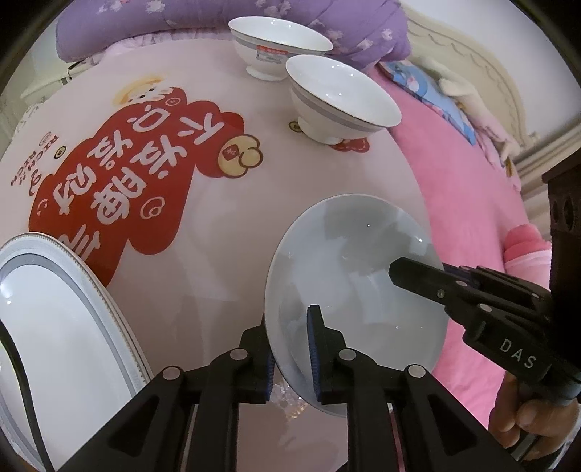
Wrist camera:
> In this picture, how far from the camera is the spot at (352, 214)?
14.6cm.
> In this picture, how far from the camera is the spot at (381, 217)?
14.9cm.
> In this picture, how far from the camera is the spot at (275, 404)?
13.3cm.
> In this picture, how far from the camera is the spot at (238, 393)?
6.6cm.
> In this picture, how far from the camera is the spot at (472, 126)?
95.1cm.
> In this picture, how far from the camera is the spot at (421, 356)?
13.8cm.
